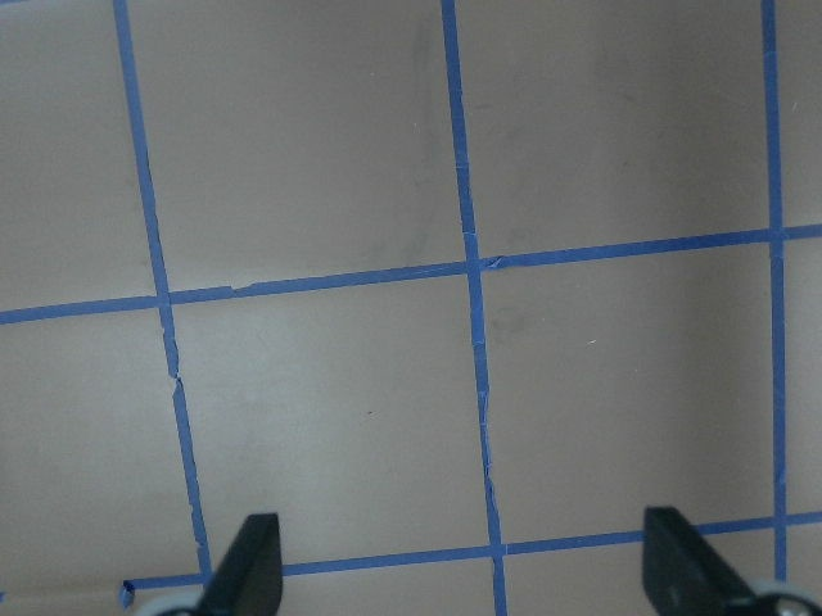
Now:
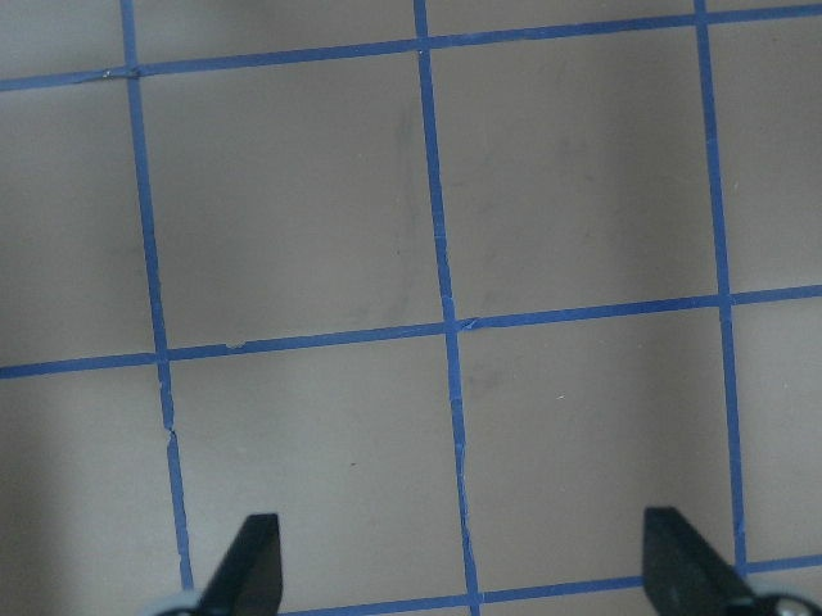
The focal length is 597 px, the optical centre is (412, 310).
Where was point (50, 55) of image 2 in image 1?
out of view
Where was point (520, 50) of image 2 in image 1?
out of view
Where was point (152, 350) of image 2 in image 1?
[153, 293]
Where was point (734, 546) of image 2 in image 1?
[773, 498]
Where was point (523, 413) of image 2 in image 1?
[551, 359]
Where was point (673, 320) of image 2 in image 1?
[718, 257]
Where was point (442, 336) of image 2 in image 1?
[464, 276]
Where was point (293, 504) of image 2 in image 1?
[307, 454]
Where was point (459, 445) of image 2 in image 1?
[482, 393]
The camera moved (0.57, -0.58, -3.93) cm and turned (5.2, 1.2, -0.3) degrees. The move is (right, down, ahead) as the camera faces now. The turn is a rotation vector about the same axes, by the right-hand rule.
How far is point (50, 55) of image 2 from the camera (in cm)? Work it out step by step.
Same point in image 1: out of view, so can't triangulate
Depth ~ 49.0 cm
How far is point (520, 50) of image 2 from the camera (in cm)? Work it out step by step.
Same point in image 1: out of view, so can't triangulate
Depth ~ 49.8 cm
